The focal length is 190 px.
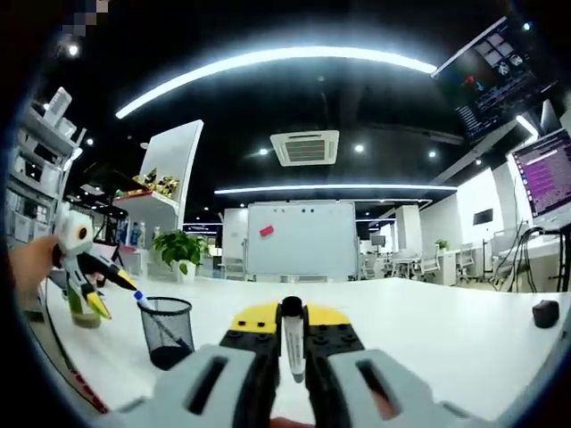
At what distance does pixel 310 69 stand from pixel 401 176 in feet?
11.832

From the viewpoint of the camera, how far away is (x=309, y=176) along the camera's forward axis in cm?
438.4

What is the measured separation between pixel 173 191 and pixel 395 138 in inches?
140.89

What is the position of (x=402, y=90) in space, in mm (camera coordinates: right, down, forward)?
(1570, -1815, 1982)

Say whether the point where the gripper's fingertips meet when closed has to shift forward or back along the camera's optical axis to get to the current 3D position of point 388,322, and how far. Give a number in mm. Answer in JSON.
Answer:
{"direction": "forward", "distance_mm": 231}

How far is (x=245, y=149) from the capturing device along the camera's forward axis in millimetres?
3397

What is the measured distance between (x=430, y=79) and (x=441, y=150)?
198.6 cm

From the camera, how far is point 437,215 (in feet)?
16.823

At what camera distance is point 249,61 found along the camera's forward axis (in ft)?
4.304

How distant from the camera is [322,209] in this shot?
1507 mm

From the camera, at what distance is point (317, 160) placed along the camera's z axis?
3026 mm

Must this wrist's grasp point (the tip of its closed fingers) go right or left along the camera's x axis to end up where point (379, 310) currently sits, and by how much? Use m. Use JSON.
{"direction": "right", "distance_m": 0.238}

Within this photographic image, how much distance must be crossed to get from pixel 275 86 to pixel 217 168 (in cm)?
243.6

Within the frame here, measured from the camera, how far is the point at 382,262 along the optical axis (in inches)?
195.77

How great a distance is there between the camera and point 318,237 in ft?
4.795

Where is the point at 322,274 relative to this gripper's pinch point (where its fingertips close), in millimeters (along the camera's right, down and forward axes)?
(197, 411, 1273)

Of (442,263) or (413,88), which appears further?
(442,263)

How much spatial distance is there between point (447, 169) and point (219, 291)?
545.8cm

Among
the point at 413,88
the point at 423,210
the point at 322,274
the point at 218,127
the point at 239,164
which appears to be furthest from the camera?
the point at 423,210

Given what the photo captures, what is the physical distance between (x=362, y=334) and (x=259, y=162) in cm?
387.2

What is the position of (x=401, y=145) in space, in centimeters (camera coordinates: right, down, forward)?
(210.5, -136.8, 316.6)

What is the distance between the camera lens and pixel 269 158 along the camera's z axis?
12.121 ft

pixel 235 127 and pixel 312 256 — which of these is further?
pixel 235 127

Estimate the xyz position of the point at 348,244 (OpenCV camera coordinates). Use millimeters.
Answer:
(413, 241, 1427)

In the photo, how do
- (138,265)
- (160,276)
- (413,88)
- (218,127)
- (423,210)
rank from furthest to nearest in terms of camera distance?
(423,210) → (218,127) → (413,88) → (160,276) → (138,265)

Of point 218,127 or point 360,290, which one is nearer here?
point 360,290

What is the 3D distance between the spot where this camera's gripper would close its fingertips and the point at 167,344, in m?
0.216
